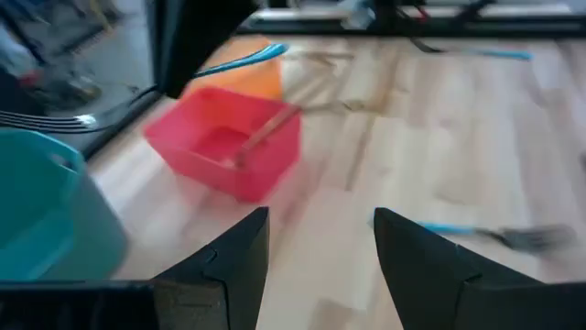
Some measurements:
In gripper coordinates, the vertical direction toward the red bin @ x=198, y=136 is down.
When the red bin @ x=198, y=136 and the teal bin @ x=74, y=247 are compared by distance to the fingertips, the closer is the teal bin.
